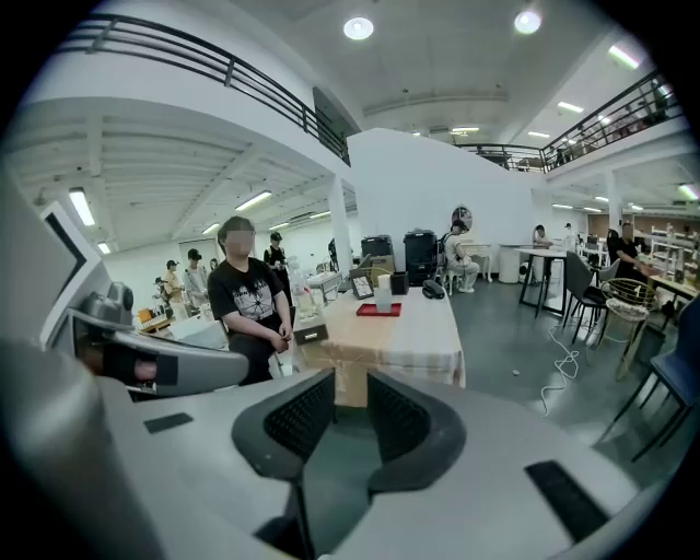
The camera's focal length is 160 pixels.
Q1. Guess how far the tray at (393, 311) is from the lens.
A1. Its depth is about 27.6 inches.

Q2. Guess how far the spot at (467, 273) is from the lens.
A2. Its depth is about 87.9 inches.

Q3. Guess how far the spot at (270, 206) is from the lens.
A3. Its depth is about 149.1 inches.

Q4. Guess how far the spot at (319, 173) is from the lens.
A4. Its depth is about 102.2 inches.

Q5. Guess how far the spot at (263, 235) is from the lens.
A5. Its depth is about 188.2 inches.

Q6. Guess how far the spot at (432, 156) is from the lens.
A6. Its depth is about 105.4 inches.

